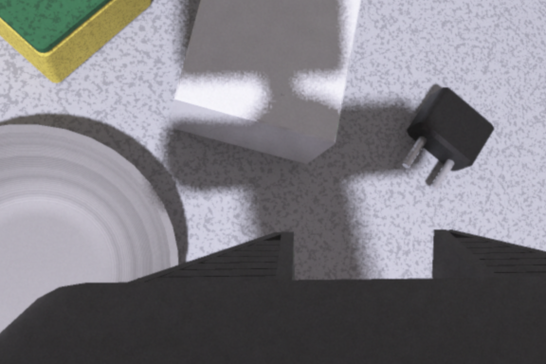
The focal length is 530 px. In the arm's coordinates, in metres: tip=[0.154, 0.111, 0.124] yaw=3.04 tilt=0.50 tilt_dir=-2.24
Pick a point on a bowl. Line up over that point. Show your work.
Bowl: pixel (67, 218)
Going straight down, the gripper lands at: (259, 266)
Error right in the picture ≈ -0.085 m
Error up in the picture ≈ 0.021 m
Picture right, in the arm's axes = (cos(yaw), sin(yaw)) = (cos(3.04), sin(3.04)) = (-0.995, 0.101)
Picture up, in the arm's axes = (-sin(yaw), cos(yaw)) = (-0.101, -0.995)
Move = error right * picture right + error up * picture up = -0.085 * (-0.995, 0.101) + 0.021 * (-0.101, -0.995) = (0.082, -0.029) m
Target = tip + move = (0.154, 0.111) + (0.082, -0.029) = (0.236, 0.082) m
Distance to move = sqrt(0.082^2 + (-0.029)^2) = 0.087 m
Lined up already (within 0.02 m)? 0.087 >= 0.02, so no
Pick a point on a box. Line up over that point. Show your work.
Box: pixel (270, 51)
Going straight down, the gripper lands at: (259, 266)
Error right in the picture ≈ -0.004 m
Error up in the picture ≈ 0.089 m
Picture right, in the arm's axes = (cos(yaw), sin(yaw)) = (cos(3.04), sin(3.04)) = (-0.995, 0.101)
Picture up, in the arm's axes = (-sin(yaw), cos(yaw)) = (-0.101, -0.995)
Move = error right * picture right + error up * picture up = -0.004 * (-0.995, 0.101) + 0.089 * (-0.101, -0.995) = (-0.005, -0.089) m
Target = tip + move = (0.154, 0.111) + (-0.005, -0.089) = (0.149, 0.022) m
Distance to move = sqrt((-0.005)^2 + (-0.089)^2) = 0.089 m
Lined up already (within 0.02 m)? 0.089 >= 0.02, so no
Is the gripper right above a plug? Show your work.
Plug: pixel (448, 132)
Going straight down, the gripper lands at: (259, 266)
Error right in the picture ≈ 0.094 m
Error up in the picture ≈ 0.066 m
Picture right, in the arm's axes = (cos(yaw), sin(yaw)) = (cos(3.04), sin(3.04)) = (-0.995, 0.101)
Picture up, in the arm's axes = (-sin(yaw), cos(yaw)) = (-0.101, -0.995)
Move = error right * picture right + error up * picture up = 0.094 * (-0.995, 0.101) + 0.066 * (-0.101, -0.995) = (-0.100, -0.056) m
Target = tip + move = (0.154, 0.111) + (-0.100, -0.056) = (0.054, 0.055) m
Distance to move = sqrt((-0.100)^2 + (-0.056)^2) = 0.115 m
Lined up (within 0.02 m)? 0.115 >= 0.02, so no
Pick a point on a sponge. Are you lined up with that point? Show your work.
Sponge: pixel (65, 0)
Going straight down, the gripper lands at: (259, 266)
Error right in the picture ≈ -0.086 m
Error up in the picture ≈ 0.102 m
Picture right, in the arm's axes = (cos(yaw), sin(yaw)) = (cos(3.04), sin(3.04)) = (-0.995, 0.101)
Picture up, in the arm's axes = (-sin(yaw), cos(yaw)) = (-0.101, -0.995)
Move = error right * picture right + error up * picture up = -0.086 * (-0.995, 0.101) + 0.102 * (-0.101, -0.995) = (0.075, -0.110) m
Target = tip + move = (0.154, 0.111) + (0.075, -0.110) = (0.229, 0.001) m
Distance to move = sqrt(0.075^2 + (-0.110)^2) = 0.133 m
Lined up (within 0.02 m)? 0.133 >= 0.02, so no
